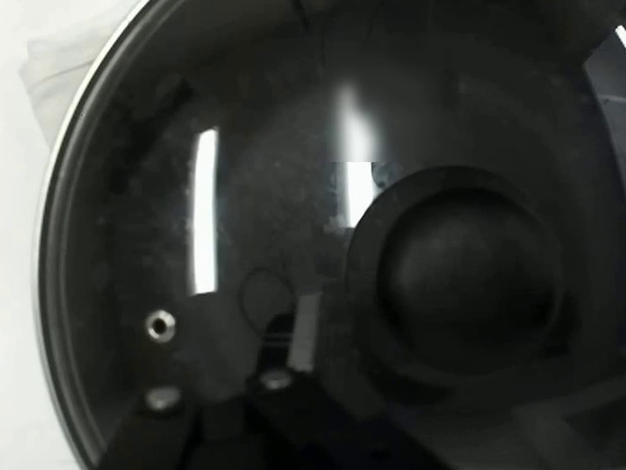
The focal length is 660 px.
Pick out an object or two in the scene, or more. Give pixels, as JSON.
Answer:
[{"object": "dark knob", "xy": [471, 276]}]

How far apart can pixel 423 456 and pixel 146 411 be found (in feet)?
0.153

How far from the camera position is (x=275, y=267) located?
288 mm

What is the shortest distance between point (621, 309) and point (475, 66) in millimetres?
121

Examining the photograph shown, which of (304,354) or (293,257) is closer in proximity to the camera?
(304,354)

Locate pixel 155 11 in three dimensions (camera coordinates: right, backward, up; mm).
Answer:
(-50, -216, 71)

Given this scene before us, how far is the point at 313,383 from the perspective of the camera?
0.119 m

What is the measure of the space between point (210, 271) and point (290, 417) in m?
0.177

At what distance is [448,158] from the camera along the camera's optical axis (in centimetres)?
28.5

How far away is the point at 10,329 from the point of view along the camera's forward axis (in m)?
0.317

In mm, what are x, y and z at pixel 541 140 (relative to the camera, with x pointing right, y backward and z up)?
(98, -278, 40)

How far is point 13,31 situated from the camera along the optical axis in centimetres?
31.8

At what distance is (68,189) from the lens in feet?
0.708

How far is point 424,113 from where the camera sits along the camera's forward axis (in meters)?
0.283

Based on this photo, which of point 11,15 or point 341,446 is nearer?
point 341,446

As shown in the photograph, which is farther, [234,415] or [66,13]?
[66,13]

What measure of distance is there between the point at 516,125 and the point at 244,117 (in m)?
0.116

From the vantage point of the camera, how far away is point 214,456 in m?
0.112
